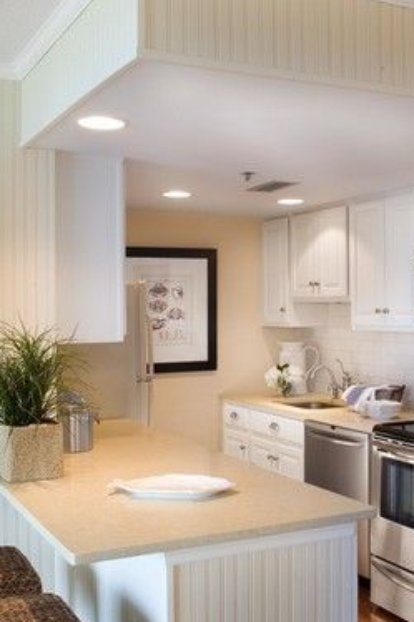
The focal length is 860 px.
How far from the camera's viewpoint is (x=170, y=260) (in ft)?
18.5

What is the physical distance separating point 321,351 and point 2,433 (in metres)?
3.20

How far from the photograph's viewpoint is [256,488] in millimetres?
2771

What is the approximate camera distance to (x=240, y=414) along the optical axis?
5611 millimetres

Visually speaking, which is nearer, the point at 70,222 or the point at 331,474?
the point at 70,222

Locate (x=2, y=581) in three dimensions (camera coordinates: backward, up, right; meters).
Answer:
(-2.59, -0.83, -0.63)

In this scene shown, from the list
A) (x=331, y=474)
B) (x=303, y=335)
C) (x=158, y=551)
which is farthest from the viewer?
(x=303, y=335)

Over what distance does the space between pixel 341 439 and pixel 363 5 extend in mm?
2564

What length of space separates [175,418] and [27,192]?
2.64 meters

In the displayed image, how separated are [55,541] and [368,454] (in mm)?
2435

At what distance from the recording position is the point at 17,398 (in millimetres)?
2970

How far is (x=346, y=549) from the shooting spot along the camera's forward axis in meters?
2.49

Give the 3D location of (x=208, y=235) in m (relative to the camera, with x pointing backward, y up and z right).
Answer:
(-5.81, 0.50, 0.01)

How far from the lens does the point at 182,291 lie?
5685mm

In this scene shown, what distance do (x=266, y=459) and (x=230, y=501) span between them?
8.99ft

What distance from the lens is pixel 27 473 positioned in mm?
2899

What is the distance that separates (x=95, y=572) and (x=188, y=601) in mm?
685

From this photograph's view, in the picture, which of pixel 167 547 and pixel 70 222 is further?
pixel 70 222

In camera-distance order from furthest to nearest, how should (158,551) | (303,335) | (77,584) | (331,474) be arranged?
(303,335) > (331,474) > (77,584) > (158,551)

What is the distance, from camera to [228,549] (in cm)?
230

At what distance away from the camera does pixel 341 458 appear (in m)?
4.50

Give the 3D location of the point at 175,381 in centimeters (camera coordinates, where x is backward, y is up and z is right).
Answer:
(-570, -47, -21)
